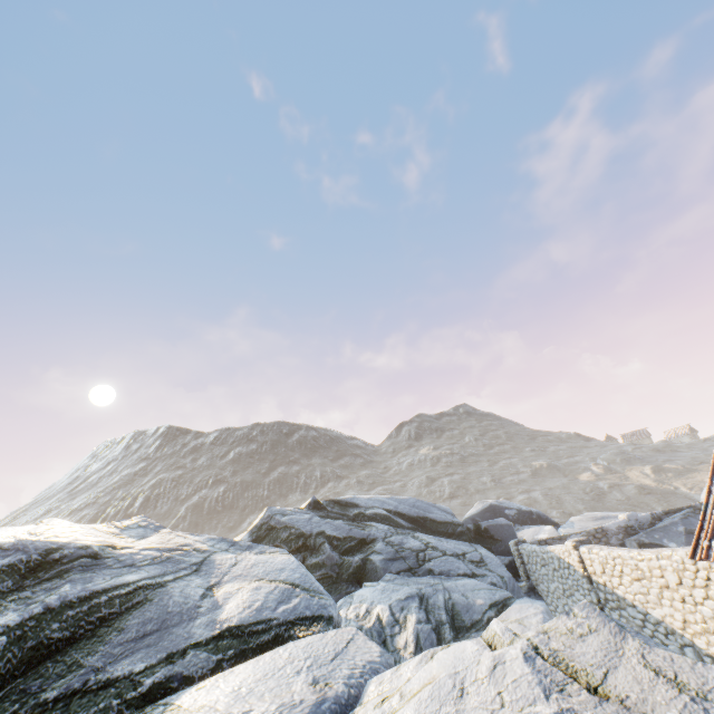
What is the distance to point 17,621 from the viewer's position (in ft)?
19.9

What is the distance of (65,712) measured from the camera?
520 centimetres

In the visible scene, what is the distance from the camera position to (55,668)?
19.4 feet

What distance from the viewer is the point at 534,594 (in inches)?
657

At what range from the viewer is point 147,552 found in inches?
389

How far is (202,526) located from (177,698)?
78.6m

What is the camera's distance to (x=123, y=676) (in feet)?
18.9

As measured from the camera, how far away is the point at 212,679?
560 cm

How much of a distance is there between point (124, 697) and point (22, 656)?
1958mm

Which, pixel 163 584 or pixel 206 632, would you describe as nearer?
pixel 206 632

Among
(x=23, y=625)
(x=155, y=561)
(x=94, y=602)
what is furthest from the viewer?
(x=155, y=561)

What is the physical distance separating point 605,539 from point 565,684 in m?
19.8

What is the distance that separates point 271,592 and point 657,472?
7448 centimetres

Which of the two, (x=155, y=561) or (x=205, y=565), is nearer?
(x=155, y=561)

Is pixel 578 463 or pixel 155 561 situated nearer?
pixel 155 561

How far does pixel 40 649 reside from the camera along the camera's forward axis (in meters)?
6.08

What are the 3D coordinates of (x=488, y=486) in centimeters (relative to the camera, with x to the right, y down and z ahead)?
(2453, 2432, 6681)

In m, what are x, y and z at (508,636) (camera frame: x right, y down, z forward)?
(1.75, 3.23, 4.12)

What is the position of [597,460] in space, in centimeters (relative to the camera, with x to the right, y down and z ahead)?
(4903, 2105, 7281)

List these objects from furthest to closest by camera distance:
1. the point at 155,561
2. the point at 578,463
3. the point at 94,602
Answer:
the point at 578,463 > the point at 155,561 > the point at 94,602

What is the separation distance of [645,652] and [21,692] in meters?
8.42

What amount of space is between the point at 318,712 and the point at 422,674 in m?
1.28

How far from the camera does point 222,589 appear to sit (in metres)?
8.76
